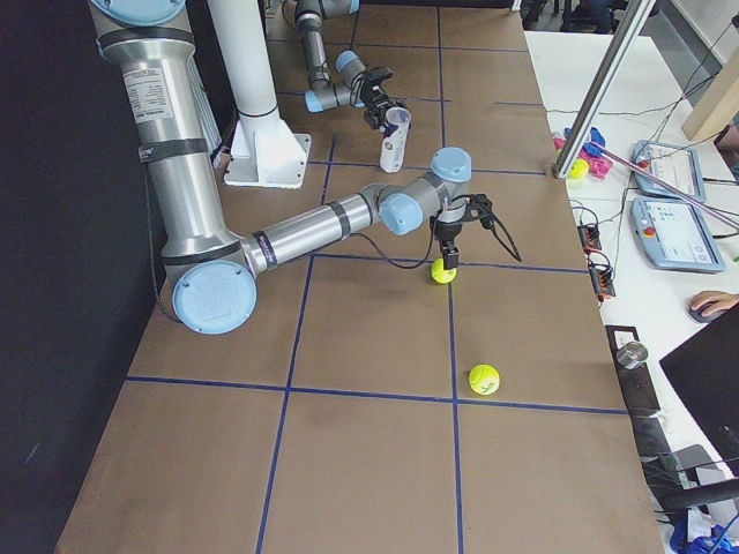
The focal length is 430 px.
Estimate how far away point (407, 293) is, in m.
1.18
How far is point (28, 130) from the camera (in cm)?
76.9
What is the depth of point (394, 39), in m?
1.97
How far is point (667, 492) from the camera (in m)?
0.97
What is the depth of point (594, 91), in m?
1.20
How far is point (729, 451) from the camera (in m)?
0.88
